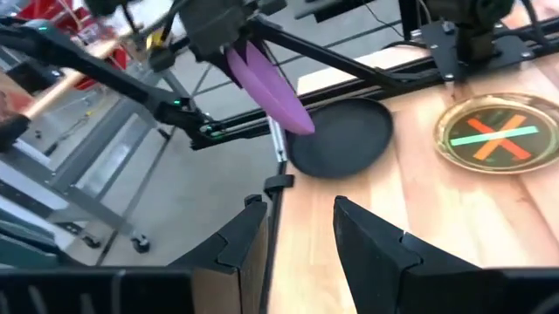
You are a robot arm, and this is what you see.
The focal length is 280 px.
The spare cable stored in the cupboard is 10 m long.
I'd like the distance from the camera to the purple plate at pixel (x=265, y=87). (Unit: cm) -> The camera is 37.6 cm from the purple plate at pixel (x=265, y=87).
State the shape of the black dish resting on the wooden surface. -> The black dish is round.
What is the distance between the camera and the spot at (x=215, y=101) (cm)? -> Approximately 300.3 cm.
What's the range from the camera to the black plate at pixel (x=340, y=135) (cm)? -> The depth is 53.6 cm.
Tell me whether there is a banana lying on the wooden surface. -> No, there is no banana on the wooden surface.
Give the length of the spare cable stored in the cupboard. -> 10 m
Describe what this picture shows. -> A robot workspace is seen from a gripper's camera, with a wooden table holding a black dish and a round mat with crossed coloured strips, while another robot arm holds a purple object above it.
